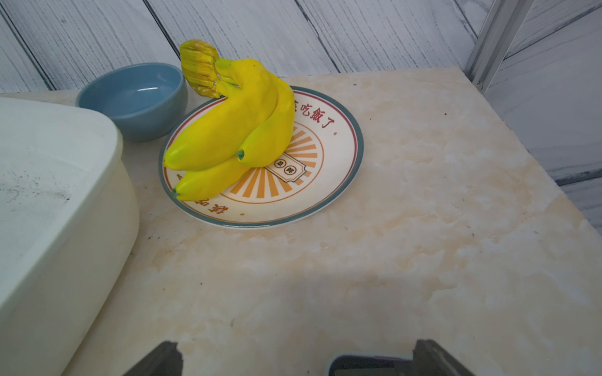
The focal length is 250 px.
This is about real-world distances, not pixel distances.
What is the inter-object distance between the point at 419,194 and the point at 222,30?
33.8 cm

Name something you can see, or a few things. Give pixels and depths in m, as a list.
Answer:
- plate [343, 169]: 0.227 m
- blue bowl [134, 98]: 0.325 m

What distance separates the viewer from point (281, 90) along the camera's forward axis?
0.239 meters

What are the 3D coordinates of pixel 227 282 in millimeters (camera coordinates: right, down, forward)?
(-54, 66, 177)

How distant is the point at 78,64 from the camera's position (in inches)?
15.35

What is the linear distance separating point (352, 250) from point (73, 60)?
497 mm

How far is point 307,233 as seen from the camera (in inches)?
7.88

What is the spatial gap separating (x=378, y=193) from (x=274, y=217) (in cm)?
9.6

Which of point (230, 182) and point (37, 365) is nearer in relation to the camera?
point (37, 365)

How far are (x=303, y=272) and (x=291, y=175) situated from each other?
0.090m

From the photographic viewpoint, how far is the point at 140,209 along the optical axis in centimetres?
22.2

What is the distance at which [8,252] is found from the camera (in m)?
0.194

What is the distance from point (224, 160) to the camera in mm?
194

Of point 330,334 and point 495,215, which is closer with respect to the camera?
point 330,334

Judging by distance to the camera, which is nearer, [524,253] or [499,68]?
[524,253]

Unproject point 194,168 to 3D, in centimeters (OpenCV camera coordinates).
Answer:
(-7.7, -1.3, 17.8)

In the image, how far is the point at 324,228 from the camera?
0.667ft

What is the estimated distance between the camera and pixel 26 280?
10.8cm
